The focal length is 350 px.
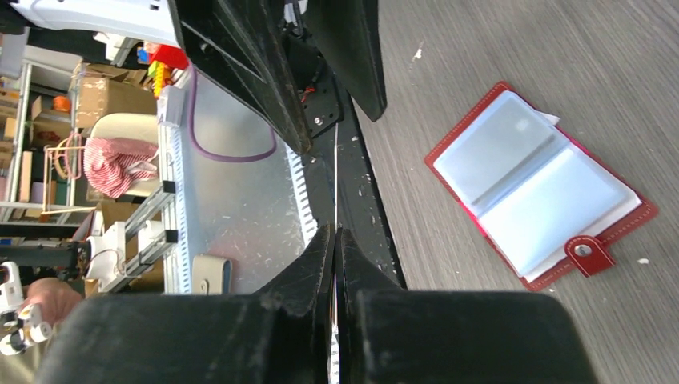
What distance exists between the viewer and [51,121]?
3.203 m

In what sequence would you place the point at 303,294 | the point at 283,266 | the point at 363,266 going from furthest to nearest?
1. the point at 283,266
2. the point at 363,266
3. the point at 303,294

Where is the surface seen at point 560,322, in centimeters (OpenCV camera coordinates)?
(2.1, 1.2, 3.3)

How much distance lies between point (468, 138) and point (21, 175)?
396.5 cm

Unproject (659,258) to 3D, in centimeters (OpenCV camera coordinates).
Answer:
(21.5, 4.4, 23.2)

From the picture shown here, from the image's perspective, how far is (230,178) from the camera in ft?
2.044

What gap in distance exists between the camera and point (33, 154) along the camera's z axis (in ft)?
10.335

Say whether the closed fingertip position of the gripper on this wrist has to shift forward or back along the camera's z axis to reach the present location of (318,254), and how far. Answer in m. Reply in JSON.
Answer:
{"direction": "back", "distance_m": 0.045}

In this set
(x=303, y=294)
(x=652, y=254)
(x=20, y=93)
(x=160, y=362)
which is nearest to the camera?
(x=160, y=362)

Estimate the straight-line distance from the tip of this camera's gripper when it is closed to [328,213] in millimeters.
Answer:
297

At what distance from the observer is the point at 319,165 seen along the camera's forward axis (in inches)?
18.36

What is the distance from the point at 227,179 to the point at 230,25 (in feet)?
1.662

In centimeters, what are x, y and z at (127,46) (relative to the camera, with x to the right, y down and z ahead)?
(-72.3, -49.9, 115.8)

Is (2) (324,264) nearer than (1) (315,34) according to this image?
Yes

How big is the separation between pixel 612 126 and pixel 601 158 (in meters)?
0.025

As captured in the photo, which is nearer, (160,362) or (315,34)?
(160,362)

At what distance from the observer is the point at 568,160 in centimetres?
26.4

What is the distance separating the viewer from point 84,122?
261.7 centimetres

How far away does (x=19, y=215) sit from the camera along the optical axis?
3073 millimetres

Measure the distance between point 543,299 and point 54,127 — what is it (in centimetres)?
427.9

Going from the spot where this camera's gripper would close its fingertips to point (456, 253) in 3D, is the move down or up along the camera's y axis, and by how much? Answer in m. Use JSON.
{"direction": "down", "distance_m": 0.040}

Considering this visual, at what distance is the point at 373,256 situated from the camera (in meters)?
0.392

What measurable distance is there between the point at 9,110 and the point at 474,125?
4.170m

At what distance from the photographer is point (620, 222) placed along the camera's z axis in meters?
0.243

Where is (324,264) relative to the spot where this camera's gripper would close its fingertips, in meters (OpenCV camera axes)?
(-0.002, 0.003, -0.053)

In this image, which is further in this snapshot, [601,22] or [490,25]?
[490,25]

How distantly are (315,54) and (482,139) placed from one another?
10.52 inches
